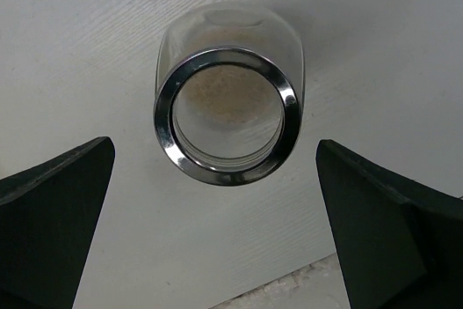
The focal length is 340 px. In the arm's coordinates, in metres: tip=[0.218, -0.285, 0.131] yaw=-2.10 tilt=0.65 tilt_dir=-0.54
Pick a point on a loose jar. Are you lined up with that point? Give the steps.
Loose jar: pixel (229, 114)
Where the gripper would land if it went straight down: (219, 94)
Error right in the image ≈ 0.008 m
Error up in the image ≈ -0.015 m
Image right, in the arm's axes = (cos(yaw), sin(yaw)) = (cos(-2.10), sin(-2.10)) = (-0.505, -0.863)
Image up, in the arm's axes = (-sin(yaw), cos(yaw)) = (0.863, -0.505)
Move = error right × image right + error up × image up = 0.008 × (-0.505, -0.863) + (-0.015) × (0.863, -0.505) = (-0.017, 0.001) m
Goal = tip + move = (0.218, -0.285) + (-0.017, 0.001) = (0.201, -0.284) m
Distance to move = √((-0.017)² + 0.001²) = 0.017 m
Lined up (within 0.02 m)? 0.017 < 0.02, so yes
